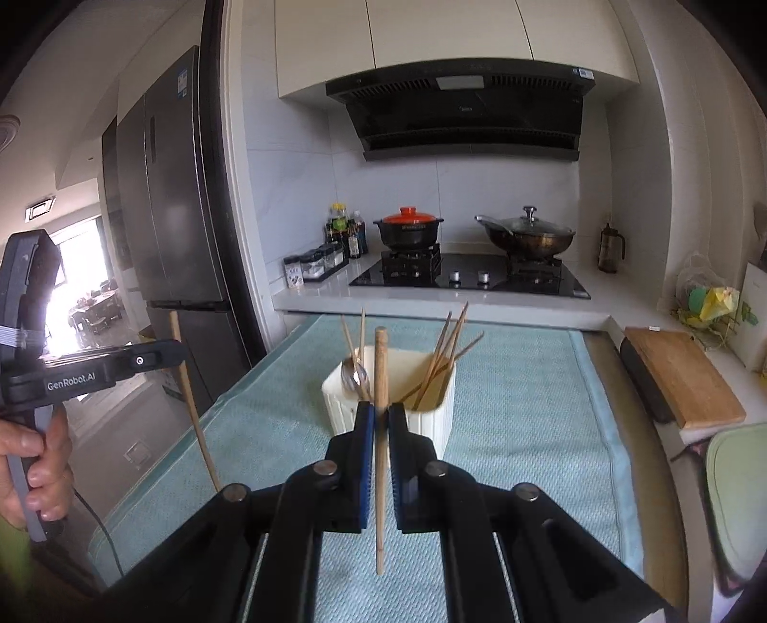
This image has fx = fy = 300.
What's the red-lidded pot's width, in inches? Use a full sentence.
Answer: For the red-lidded pot, the width is 8.1 inches.
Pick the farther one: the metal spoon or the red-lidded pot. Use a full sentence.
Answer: In terms of distance to the camera, between the metal spoon and the red-lidded pot the larger belongs to the red-lidded pot.
